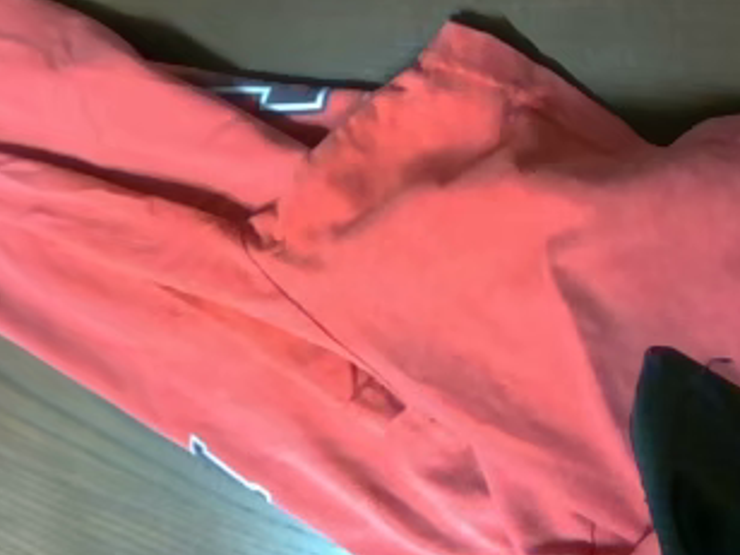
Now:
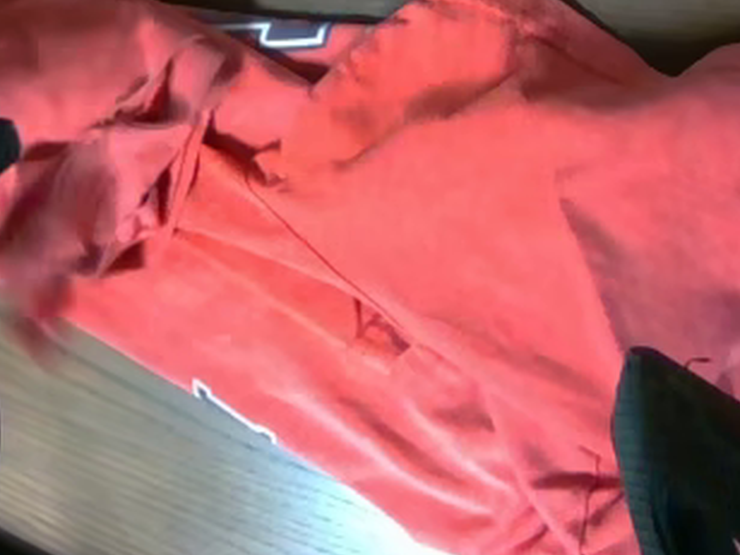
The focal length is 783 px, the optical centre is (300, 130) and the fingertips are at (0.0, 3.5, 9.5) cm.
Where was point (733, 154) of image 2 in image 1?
[721, 227]
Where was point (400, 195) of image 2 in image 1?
[395, 261]
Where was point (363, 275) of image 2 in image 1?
[358, 339]
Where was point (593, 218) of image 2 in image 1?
[585, 287]
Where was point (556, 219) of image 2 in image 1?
[548, 288]
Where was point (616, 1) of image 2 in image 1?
[604, 72]
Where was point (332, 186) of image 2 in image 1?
[329, 250]
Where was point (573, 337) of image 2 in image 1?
[566, 404]
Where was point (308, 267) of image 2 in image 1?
[303, 331]
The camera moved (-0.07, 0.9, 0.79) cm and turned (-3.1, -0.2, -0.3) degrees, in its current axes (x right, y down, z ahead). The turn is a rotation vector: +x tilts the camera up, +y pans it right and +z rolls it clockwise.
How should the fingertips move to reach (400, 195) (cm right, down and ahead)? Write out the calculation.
Same point in image 1: (395, 261)
Lens distortion: small
Without the rotation = (395, 261) rotated by (3.1, 0.2, 0.3) degrees = (396, 218)
Shift in y = 218 - 195 = 23 px
Pixels from centre = 218 - 130 = 88 px
Depth = (focal length * move down - pixels from centre * move ahead) / shift = (783 * 0.9 - 88 * 0.79) / 23 = (704.7 - 69.52) / 23 = 635.18 / 23 = 27.6 cm
Right of the camera = (x - centre x) * depth / focal length = (400 - 300) * 27.6 / 783 = 3.5 cm
Down from the camera = (y - centre y) * depth / focal length = (195 - 130) * 27.6 / 783 = 2.3 cm
Offset = (right, down, depth) - fingertips = (3.5, 2.3, 27.6) - (0.0, 3.5, 9.5) = (3.5, -1.2, 18.1) cm
Would closing now pinch that exact spot? no
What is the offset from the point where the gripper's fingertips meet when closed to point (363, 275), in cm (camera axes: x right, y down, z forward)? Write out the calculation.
Same point in image 1: (358, 339)
Lens distortion: small
Without the rotation = (358, 339) rotated by (3.1, 0.2, 0.3) degrees = (359, 295)
Shift in y = 295 - 275 = 20 px
Pixels from centre = 295 - 130 = 165 px
Depth = (focal length * move down - pixels from centre * move ahead) / shift = (783 * 0.9 - 165 * 0.79) / 20 = (704.7 - 130.35) / 20 = 574.35 / 20 = 28.7 cm
Right of the camera = (x - centre x) * depth / focal length = (363 - 300) * 28.7 / 783 = 2.3 cm
Down from the camera = (y - centre y) * depth / focal length = (275 - 130) * 28.7 / 783 = 5.3 cm
Offset = (right, down, depth) - fingertips = (2.3, 5.3, 28.7) - (0.0, 3.5, 9.5) = (2.3, 1.8, 19.2) cm
Would closing now pinch that exact spot? no
